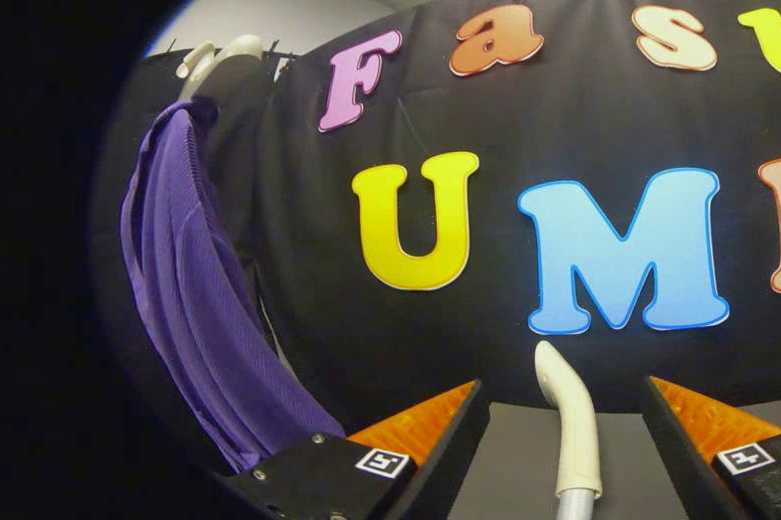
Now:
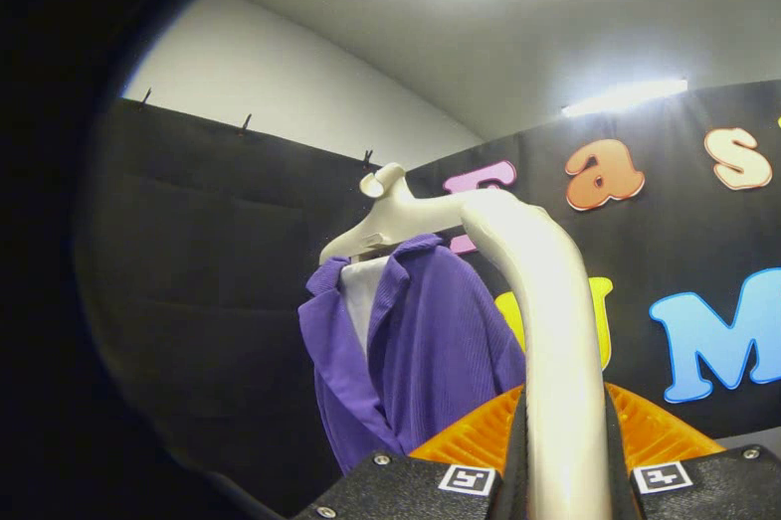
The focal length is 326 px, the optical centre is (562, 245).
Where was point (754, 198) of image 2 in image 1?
[686, 83]
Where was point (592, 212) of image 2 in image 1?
[473, 77]
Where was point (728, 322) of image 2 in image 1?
[621, 231]
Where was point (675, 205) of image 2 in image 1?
[577, 76]
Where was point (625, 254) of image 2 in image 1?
[502, 128]
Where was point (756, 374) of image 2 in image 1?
[652, 314]
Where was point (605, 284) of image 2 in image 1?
[470, 162]
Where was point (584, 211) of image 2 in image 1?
[465, 76]
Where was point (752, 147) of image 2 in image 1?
[696, 31]
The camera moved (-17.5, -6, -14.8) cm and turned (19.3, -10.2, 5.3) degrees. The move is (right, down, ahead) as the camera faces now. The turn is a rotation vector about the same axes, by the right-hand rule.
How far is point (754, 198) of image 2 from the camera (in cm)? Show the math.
Match in image 1: (686, 83)
Lens distortion: too large to triangulate
Depth by eye ≈ 70.6 cm
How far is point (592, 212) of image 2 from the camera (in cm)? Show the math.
Match in image 1: (473, 77)
Lens distortion: too large to triangulate
Depth by eye ≈ 85.6 cm
